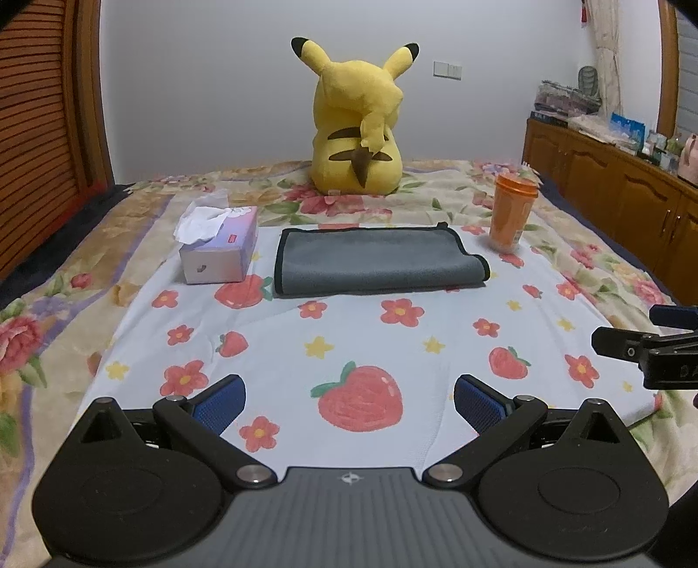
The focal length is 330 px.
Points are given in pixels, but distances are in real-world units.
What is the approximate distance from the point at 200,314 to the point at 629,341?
1.380 feet

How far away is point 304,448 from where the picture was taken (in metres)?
0.241

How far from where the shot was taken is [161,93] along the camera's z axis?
4.068 feet

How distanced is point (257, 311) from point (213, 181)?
2.239 ft

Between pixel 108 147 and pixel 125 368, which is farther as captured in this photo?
pixel 108 147

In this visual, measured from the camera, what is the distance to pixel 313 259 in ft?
1.497

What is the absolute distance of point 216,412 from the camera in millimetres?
109

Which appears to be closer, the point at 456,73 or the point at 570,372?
the point at 570,372

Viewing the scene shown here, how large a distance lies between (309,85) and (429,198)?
113.4cm

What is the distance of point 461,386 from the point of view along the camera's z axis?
12.7cm

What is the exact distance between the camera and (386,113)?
2.124 feet

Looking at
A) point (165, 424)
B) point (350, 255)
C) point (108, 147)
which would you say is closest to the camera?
point (165, 424)

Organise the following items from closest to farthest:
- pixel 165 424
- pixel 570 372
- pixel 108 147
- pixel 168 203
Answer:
pixel 165 424, pixel 570 372, pixel 168 203, pixel 108 147

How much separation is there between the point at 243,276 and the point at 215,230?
0.078m

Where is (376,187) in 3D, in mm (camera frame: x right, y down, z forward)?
(57, -276, 750)

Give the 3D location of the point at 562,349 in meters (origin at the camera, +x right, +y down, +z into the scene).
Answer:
(0.258, 0.058, 0.337)

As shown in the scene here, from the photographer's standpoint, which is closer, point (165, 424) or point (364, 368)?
point (165, 424)

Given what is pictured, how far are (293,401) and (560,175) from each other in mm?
1838

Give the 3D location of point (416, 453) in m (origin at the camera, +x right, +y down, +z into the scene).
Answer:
(0.052, 0.123, 0.241)

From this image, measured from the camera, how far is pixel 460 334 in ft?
1.175

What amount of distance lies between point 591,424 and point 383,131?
74.3 cm

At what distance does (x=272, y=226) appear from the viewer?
0.576 metres

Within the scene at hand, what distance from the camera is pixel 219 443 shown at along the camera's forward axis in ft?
0.228
